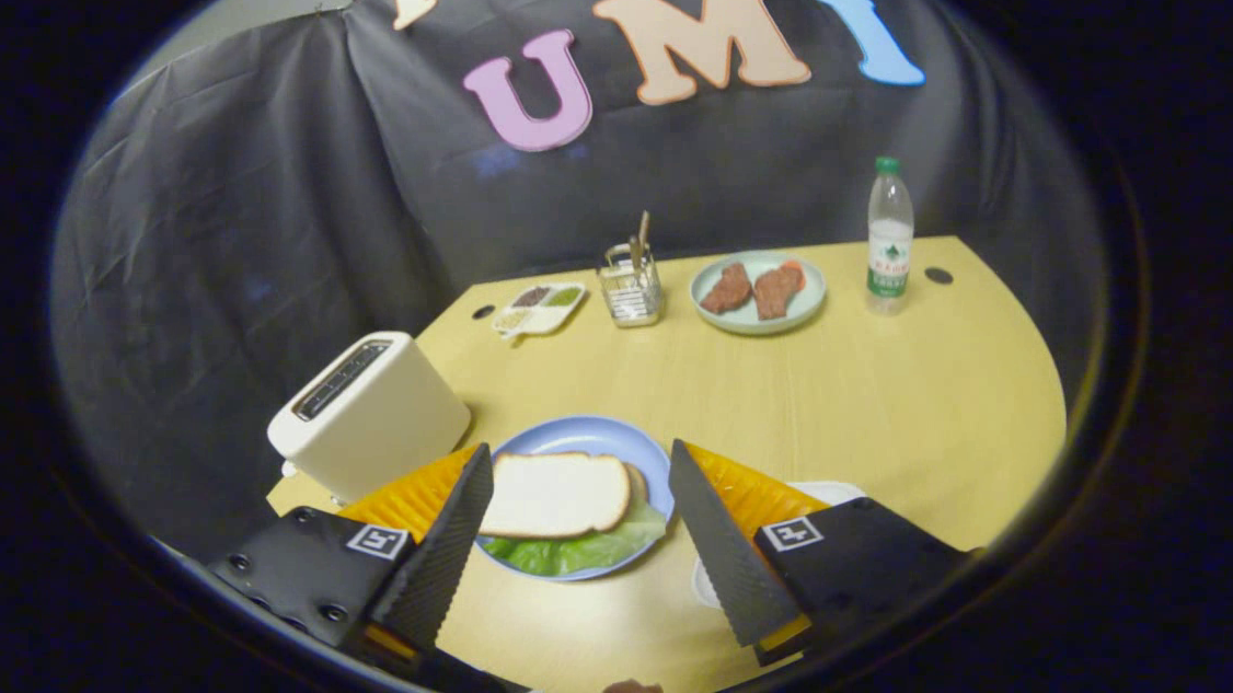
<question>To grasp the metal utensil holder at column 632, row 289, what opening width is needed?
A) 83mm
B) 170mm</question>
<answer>A</answer>
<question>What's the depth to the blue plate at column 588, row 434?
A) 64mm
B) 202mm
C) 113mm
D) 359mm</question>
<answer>D</answer>
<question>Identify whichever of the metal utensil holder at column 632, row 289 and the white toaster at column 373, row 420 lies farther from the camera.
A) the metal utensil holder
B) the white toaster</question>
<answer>A</answer>
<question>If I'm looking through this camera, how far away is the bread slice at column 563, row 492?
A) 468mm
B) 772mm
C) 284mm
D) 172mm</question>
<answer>C</answer>
